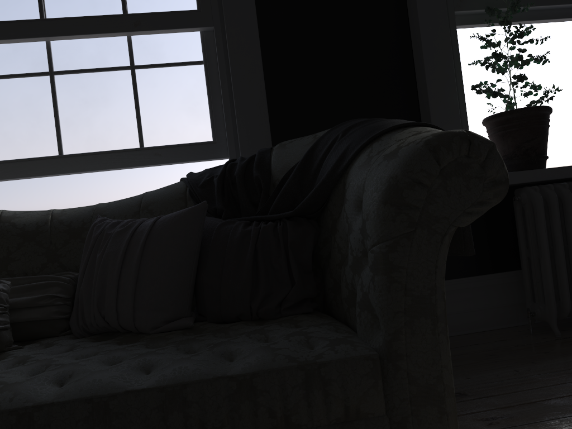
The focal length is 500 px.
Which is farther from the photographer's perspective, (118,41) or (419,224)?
(118,41)

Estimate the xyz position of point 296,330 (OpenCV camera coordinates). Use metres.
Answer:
(0.03, 0.30, 1.41)

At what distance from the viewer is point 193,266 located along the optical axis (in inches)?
69.3

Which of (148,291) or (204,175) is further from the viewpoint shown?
(204,175)

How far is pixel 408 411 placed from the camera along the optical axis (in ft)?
3.94

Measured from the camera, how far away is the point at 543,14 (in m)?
3.05

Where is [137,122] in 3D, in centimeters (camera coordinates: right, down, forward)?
(-82, -56, 273)

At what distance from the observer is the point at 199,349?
1396 millimetres

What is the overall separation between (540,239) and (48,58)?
9.27 feet

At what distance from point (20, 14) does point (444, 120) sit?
7.83ft

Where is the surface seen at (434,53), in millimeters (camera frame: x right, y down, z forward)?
(856, -987, 2858)

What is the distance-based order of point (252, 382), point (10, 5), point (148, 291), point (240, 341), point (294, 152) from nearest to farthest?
point (252, 382), point (240, 341), point (148, 291), point (294, 152), point (10, 5)

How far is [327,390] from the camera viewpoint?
1.18m

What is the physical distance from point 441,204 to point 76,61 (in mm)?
2288

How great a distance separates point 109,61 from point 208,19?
0.59 metres

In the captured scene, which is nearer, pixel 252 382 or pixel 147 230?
pixel 252 382

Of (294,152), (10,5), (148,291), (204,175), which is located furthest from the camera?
(10,5)

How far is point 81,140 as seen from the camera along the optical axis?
2.70m

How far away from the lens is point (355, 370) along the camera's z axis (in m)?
1.19

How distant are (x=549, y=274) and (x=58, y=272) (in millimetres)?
2422

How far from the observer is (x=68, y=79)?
2694 millimetres

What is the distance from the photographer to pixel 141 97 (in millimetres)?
2744

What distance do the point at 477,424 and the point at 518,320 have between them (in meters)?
1.49
